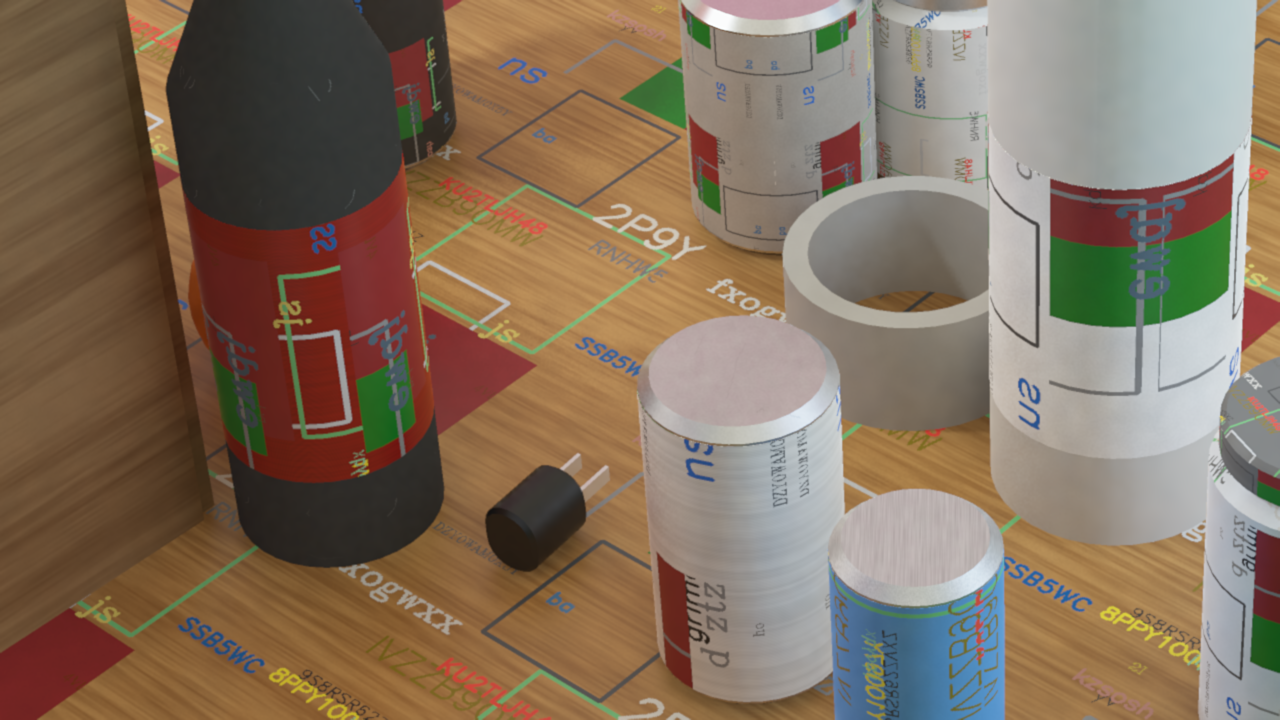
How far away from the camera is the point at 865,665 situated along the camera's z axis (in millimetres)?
1129

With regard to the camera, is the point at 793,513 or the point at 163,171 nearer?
the point at 793,513

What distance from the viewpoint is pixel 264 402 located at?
1.291 m

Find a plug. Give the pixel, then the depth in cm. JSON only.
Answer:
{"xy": [540, 514], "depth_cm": 131.2}

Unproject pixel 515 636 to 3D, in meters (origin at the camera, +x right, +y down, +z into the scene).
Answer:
(-0.043, 0.096, 1.299)

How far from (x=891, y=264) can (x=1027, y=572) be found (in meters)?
0.171

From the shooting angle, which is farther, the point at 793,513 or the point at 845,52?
the point at 845,52

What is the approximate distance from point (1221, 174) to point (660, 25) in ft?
1.370

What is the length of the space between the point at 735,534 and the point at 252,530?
0.214 m

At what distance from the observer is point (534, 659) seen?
1.289m

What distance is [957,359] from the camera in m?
1.355

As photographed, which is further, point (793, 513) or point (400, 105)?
point (400, 105)

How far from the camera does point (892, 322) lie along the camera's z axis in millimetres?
1347

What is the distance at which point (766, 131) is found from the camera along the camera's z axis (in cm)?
142.2

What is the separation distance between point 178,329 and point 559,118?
11.11 inches

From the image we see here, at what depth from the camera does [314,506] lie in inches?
51.82

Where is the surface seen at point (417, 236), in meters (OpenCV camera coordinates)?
(-0.089, -0.049, 1.489)

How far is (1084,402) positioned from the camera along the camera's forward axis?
127.9cm
